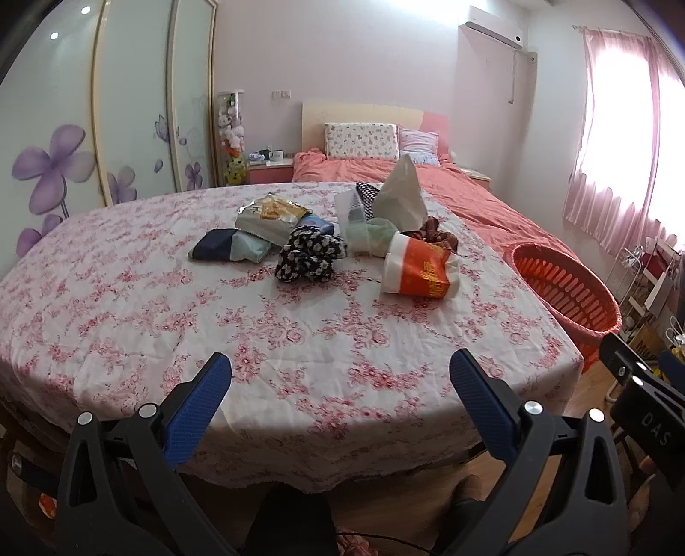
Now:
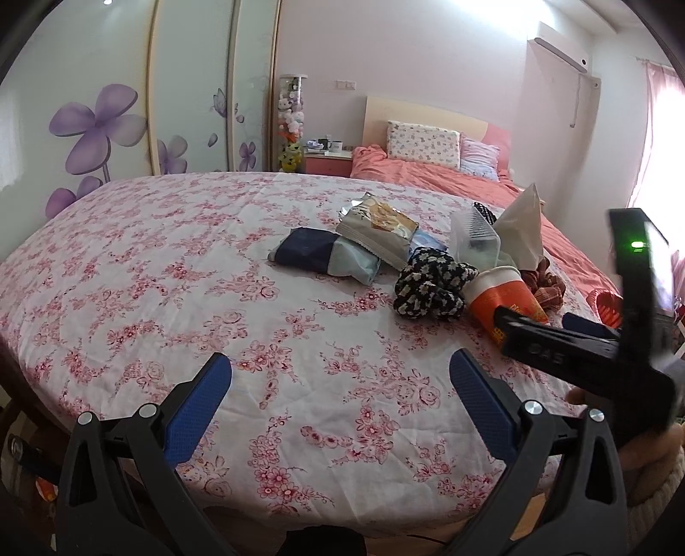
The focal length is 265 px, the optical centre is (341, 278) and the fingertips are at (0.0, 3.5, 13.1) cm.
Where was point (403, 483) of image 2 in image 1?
[266, 399]
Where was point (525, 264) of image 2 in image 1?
[407, 225]
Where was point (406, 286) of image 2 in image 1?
[281, 257]
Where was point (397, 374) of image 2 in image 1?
[270, 322]
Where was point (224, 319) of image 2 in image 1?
[155, 302]
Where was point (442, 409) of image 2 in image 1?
[306, 345]
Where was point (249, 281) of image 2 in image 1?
[174, 274]
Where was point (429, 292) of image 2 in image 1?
[295, 258]
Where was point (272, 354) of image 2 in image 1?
[184, 318]
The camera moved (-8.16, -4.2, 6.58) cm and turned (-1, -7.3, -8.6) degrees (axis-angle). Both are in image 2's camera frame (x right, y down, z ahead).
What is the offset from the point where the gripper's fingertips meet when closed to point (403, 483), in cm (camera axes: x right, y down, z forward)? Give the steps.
Match in image 1: (266, 399)
Lens distortion: too large to triangulate
Depth by eye ≈ 11.8 cm
Right of the camera ≈ 3.7 cm
Down from the camera ≈ 12.1 cm
Offset = (right, down, depth) − fingertips = (3.7, 12.1, 11.8) − (0.0, 3.5, 13.1) = (3.7, 8.6, -1.3) cm
Between the fingers? no
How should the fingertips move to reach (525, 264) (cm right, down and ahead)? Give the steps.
Match in image 1: (407, 225)
Lens distortion: too large to triangulate
Depth by eye ≈ 26.8 cm
Right of the camera ≈ 22.6 cm
Down from the camera ≈ -1.8 cm
Offset = (right, down, depth) − fingertips = (22.6, -1.8, 26.8) − (0.0, 3.5, 13.1) = (22.6, -5.3, 13.7) cm
Between the fingers? no
